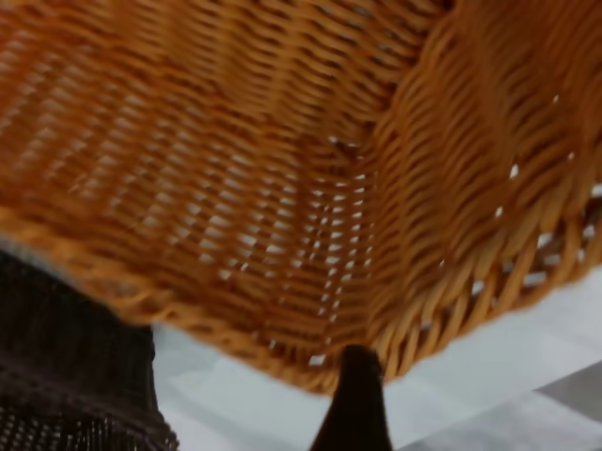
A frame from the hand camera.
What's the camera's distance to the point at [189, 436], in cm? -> around 69.6 centimeters
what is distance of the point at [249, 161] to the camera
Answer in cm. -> around 25.3 centimeters
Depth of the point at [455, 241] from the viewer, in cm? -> around 16.0 centimeters
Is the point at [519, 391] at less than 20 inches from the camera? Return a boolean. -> true
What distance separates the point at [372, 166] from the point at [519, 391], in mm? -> around 207 millimeters
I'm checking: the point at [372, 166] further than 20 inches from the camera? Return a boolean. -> false
